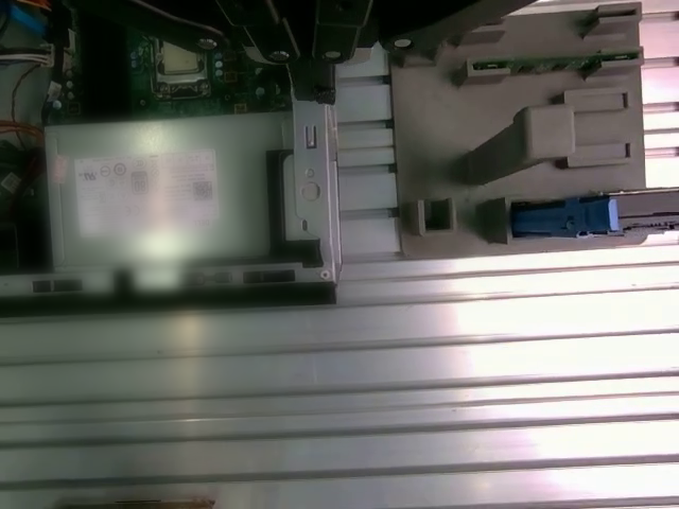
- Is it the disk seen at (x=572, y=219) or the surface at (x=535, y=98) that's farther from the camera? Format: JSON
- {"result": "surface at (x=535, y=98)"}
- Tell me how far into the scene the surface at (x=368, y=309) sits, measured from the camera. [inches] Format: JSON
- {"result_in": 15.1}
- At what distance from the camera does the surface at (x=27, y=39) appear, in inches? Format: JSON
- {"result_in": 13.6}
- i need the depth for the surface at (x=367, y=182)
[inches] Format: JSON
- {"result_in": 14.9}
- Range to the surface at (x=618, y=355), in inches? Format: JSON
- {"result_in": 14.9}
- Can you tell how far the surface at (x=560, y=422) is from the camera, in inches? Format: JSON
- {"result_in": 15.0}
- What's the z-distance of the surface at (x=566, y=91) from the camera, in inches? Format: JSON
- {"result_in": 13.9}
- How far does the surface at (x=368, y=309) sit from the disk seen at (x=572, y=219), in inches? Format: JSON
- {"result_in": 7.5}
